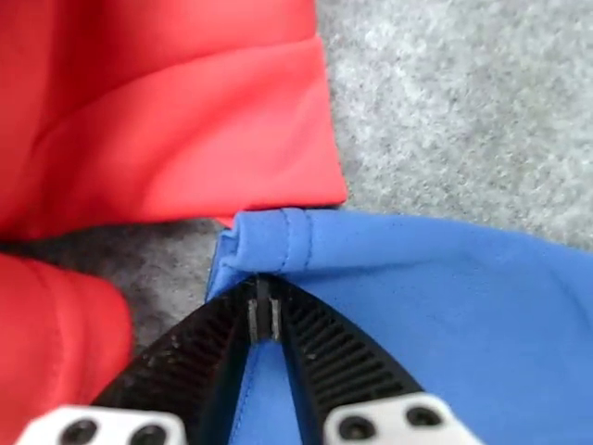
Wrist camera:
camera range to the spot at <196, 267>: 11.7 centimeters.
depth order the red shirt located at <158, 103> vs the spot at <94, 228> - farther: The spot at <94, 228>.
front-most of the spot at <547, 408>, the spot at <64, 374>: The spot at <64, 374>.
depth of the spot at <587, 285>: 12.1 centimeters.
point-to-point distance the red shirt located at <158, 103>–the spot at <64, 374>: 5.4 centimeters.
the spot at <411, 79> camera depth: 11.0 centimeters.
the spot at <180, 280> distance from lens: 11.8 centimeters.
line length the spot at <94, 228> to the spot at <587, 285>: 13.8 centimeters.
